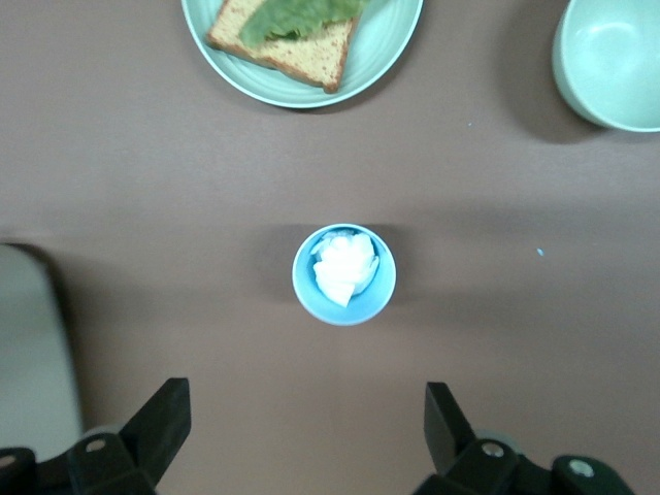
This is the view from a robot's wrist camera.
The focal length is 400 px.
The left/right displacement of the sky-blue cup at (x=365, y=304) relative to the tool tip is 1.4 inches right.
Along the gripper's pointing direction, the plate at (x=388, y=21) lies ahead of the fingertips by 7.6 inches.
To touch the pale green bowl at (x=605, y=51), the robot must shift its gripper 9.2 inches right, 8.4 inches up and 7.2 inches forward.
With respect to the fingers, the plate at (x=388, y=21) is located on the right.
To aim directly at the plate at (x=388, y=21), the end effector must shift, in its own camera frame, up.
